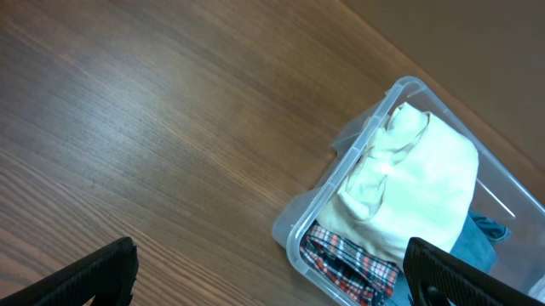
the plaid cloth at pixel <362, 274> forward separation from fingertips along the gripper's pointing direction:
17.8 centimetres.
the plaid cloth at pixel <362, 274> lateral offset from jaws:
11.4 centimetres to the right.
